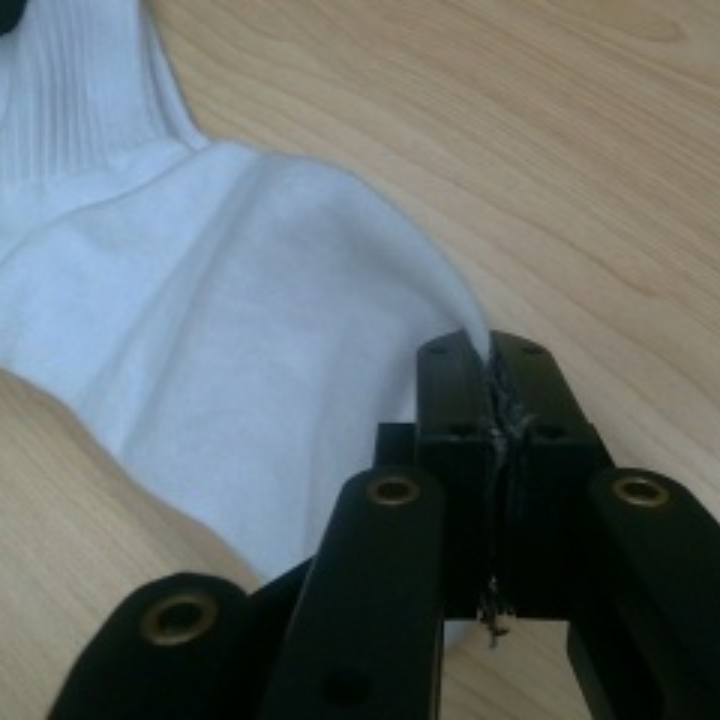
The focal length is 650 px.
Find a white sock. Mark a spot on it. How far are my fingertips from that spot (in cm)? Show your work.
Where the fingertips would meet: at (464, 409), depth ≈ 11.2 cm
White sock: at (178, 271), depth ≈ 19.0 cm
Forward = object depth - fingertip depth = 19.0 - 11.2 = 7.8 cm
Right of the fingertips ≈ -7.7 cm
Down from the fingertips ≈ -3.5 cm
Straight-line distance = sqrt(forward^2 + right^2 + down^2) = sqrt(7.8^2 + (-7.7)^2 + (-3.5)^2) = 11.5 cm
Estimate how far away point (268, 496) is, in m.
0.167
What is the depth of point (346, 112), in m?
0.221
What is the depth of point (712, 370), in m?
0.187
